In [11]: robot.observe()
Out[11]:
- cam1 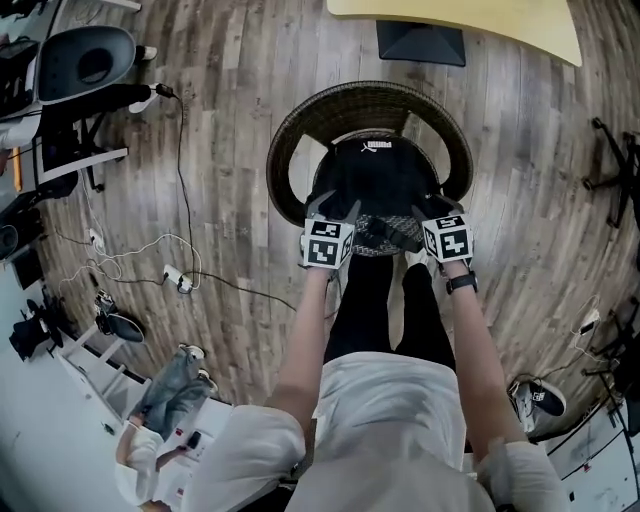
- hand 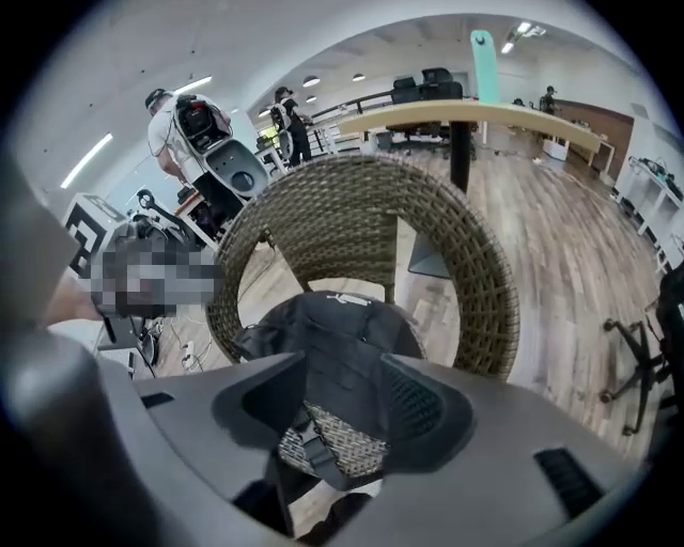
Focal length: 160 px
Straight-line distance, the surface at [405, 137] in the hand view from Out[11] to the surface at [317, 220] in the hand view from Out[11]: 2849 millimetres.
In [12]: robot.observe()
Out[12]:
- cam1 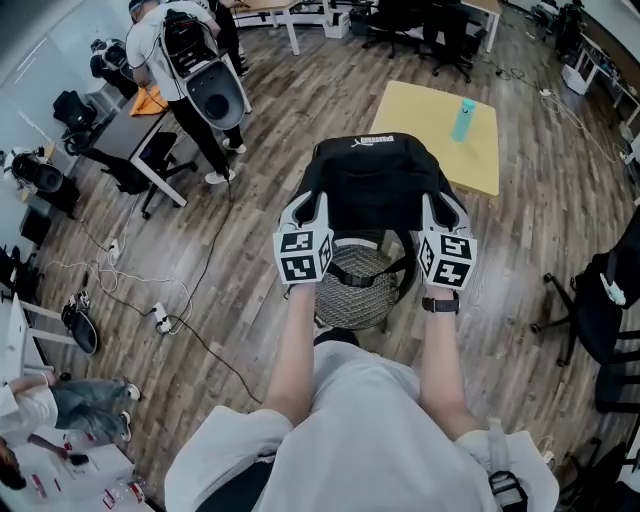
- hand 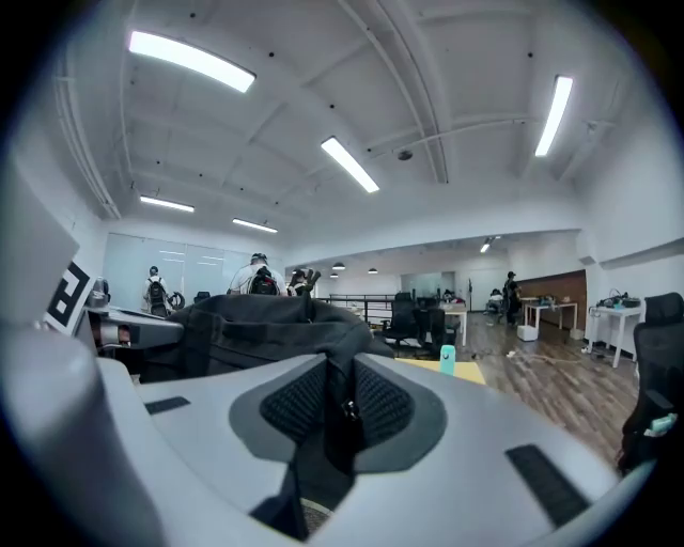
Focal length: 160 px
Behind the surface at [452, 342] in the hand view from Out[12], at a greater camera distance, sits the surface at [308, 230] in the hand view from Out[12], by 3022 millimetres.
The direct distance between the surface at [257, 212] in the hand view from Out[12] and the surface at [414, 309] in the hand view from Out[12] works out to 5025 millimetres.
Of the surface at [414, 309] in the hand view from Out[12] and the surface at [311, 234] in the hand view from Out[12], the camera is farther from the surface at [311, 234] in the hand view from Out[12].
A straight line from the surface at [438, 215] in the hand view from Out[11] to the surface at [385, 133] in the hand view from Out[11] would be 3287 millimetres long.
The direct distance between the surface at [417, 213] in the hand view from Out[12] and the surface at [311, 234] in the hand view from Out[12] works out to 3217 millimetres.
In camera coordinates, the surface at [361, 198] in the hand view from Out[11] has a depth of 251 millimetres.
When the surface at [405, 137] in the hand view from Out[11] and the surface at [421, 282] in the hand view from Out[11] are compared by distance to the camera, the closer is the surface at [421, 282] in the hand view from Out[11].
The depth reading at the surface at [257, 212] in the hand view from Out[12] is 4479 millimetres.
